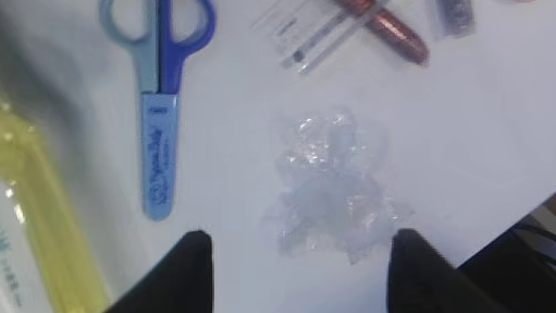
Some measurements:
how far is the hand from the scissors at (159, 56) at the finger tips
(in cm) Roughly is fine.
around 17 cm
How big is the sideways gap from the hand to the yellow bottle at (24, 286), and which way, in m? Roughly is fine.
0.11 m left
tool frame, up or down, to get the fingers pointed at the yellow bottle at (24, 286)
down
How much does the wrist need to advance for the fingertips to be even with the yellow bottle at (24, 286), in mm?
around 76 mm
